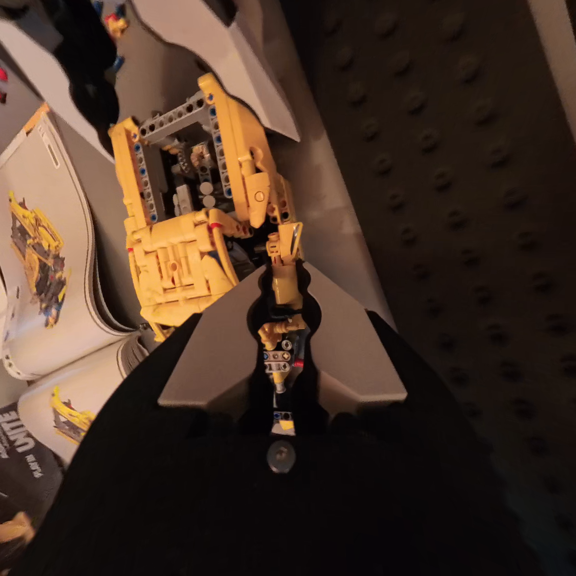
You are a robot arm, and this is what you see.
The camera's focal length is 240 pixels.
Of the open instruction booklet near x=46, y=233 and the spot at pixel x=167, y=75, which has the smaller depth?
[a] the open instruction booklet near x=46, y=233
[b] the spot at pixel x=167, y=75
=> b
how far past the spot at pixel x=362, y=464 is the spot at pixel x=552, y=287, depth-wise
[a] 18 millimetres
[b] 69 millimetres
[c] 35 millimetres
=> b
Need the camera-distance difference: the spot at pixel x=305, y=180 minus the spot at pixel x=472, y=331.
[a] 40 millimetres
[b] 26 millimetres
[c] 17 millimetres
=> a
Estimate the distance between the camera and the spot at pixel x=139, y=190.
[a] 114 millimetres
[b] 168 millimetres
=> b
please estimate depth for the spot at pixel x=394, y=143
[a] 96 millimetres
[b] 136 millimetres
=> b
dist the spot at pixel x=305, y=180 to the open instruction booklet near x=46, y=233?
[a] 2265 millimetres
[b] 305 millimetres
[c] 595 millimetres
[d] 1161 millimetres
=> b
Measure how far the spot at pixel x=472, y=331 and the spot at pixel x=394, y=143 are from each other.
[a] 223 millimetres
[b] 114 millimetres
=> b
What distance is there between the spot at pixel x=362, y=464 and the spot at pixel x=552, y=287?
[a] 551 millimetres
[b] 138 millimetres
[c] 69 millimetres
[d] 276 millimetres
=> b
